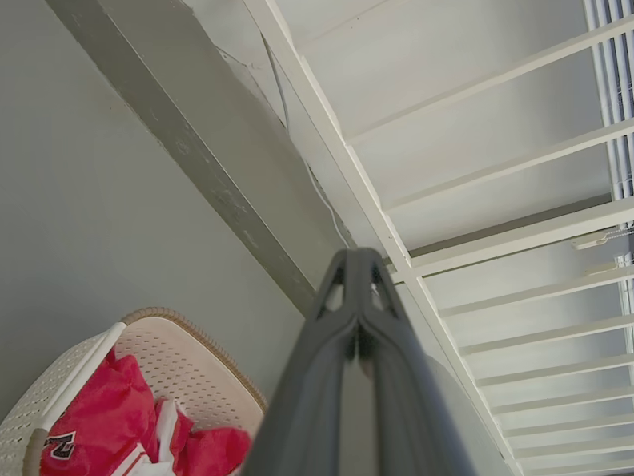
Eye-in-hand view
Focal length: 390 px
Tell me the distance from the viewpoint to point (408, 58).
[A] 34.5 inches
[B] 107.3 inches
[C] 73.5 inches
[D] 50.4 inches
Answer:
A
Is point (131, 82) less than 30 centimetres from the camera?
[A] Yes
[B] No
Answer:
B
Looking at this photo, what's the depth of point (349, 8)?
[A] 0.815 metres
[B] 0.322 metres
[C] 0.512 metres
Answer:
A
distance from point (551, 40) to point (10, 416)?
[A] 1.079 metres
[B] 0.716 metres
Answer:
A
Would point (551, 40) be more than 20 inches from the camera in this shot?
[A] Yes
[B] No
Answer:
A
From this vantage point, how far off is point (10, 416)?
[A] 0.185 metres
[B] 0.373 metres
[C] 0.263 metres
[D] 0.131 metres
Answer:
B
